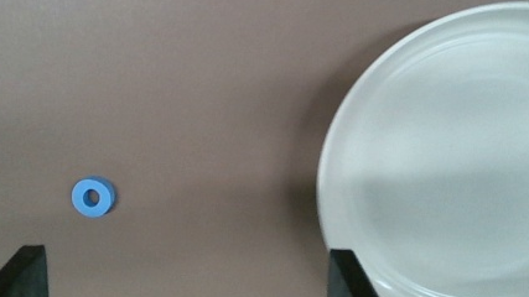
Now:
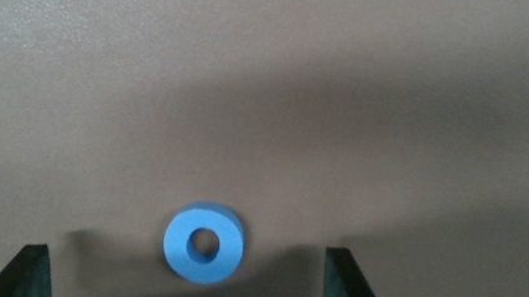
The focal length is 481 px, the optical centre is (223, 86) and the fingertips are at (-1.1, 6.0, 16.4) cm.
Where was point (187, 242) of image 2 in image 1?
[83, 195]
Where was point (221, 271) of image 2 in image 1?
[98, 211]
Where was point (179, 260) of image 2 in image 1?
[78, 204]
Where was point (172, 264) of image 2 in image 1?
[75, 205]
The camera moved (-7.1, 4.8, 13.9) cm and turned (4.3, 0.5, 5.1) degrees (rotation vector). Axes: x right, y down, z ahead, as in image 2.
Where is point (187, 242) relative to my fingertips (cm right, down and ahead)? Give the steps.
In image 1: (83, 195)
Lens distortion: small
Corrected for the turn = (83, 195) rotated by (-4.3, -0.5, -5.1) degrees = (88, 247)
Shift in x = 88 − 187 = -99 px
Pixels from centre = 88 − 223 = -135 px
Depth = (focal length × move right − pixels from centre × move ahead) / shift = (481 × (-7.1) − (-135) × 13.9) / (-99) = (-3415.1 − (-1876.5)) / (-99) = -1538.6 / (-99) = 15.5 cm
Right of the camera = (x − centre x) × depth / focal length = (187 − 223) × 15.5 / 481 = -1.2 cm
Down from the camera = (y − centre y) × depth / focal length = (242 − 86) × 15.5 / 481 = 5.0 cm
Offset = (right, down, depth) − fingertips = (-1.2, 5.0, 15.5) − (-1.1, 6.0, 16.4) = (-0.1, -1.0, -0.9) cm
If I closed now, would that point be between the fingertips? yes
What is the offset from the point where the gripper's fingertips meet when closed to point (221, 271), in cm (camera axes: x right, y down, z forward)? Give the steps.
In image 1: (98, 211)
Lens distortion: small
Corrected for the turn = (98, 211) rotated by (-4.3, -0.5, -5.1) degrees = (104, 262)
Shift in x = 104 − 221 = -117 px
Pixels from centre = 104 − 223 = -119 px
Depth = (focal length × move right − pixels from centre × move ahead) / shift = (481 × (-7.1) − (-119) × 13.9) / (-117) = (-3415.1 − (-1654.1)) / (-117) = -1761 / (-117) = 15.1 cm
Right of the camera = (x − centre x) × depth / focal length = (221 − 223) × 15.1 / 481 = -0.1 cm
Down from the camera = (y − centre y) × depth / focal length = (271 − 86) × 15.1 / 481 = 5.8 cm
Offset = (right, down, depth) − fingertips = (-0.1, 5.8, 15.1) − (-1.1, 6.0, 16.4) = (1.0, -0.2, -1.3) cm
If I closed now, would that point be between the fingertips? yes
